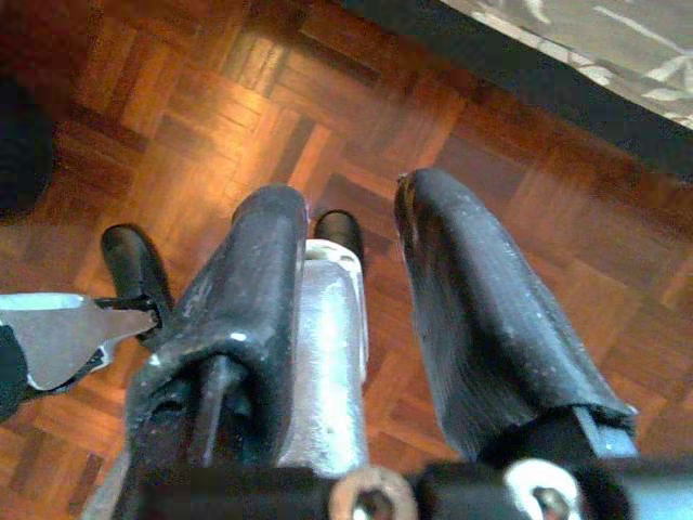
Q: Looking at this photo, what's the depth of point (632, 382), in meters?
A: 0.708 m
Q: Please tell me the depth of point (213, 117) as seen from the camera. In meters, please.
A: 0.642 m
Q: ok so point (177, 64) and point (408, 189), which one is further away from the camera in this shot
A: point (177, 64)
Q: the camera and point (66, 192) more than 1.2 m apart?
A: no
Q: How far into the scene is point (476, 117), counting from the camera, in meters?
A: 0.637 m
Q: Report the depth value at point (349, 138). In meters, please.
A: 0.643 m
